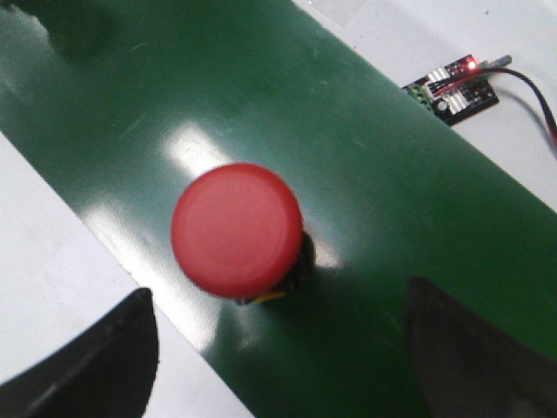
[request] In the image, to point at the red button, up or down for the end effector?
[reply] Needs to go up.
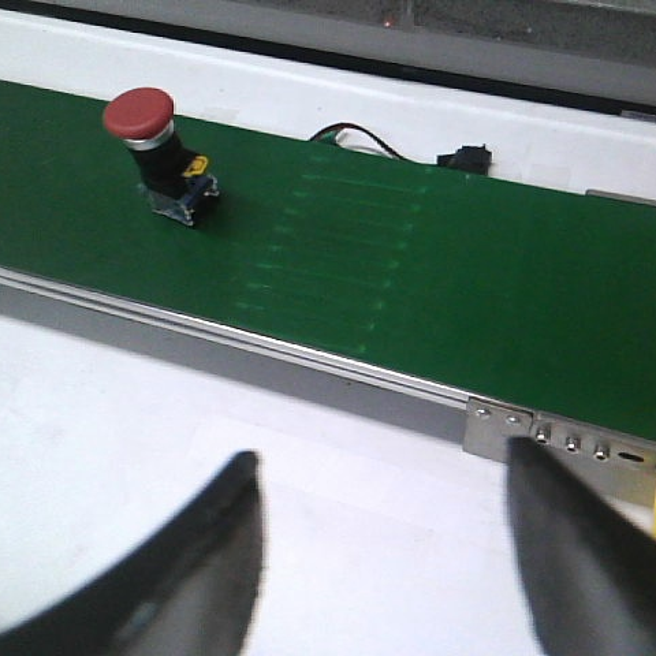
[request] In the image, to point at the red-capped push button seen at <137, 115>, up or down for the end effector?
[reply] Needs to go up.
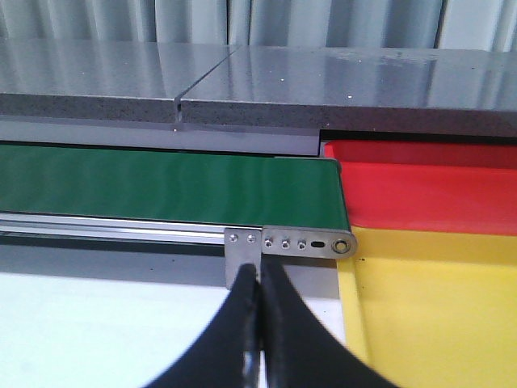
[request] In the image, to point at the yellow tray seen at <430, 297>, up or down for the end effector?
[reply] Needs to go down.
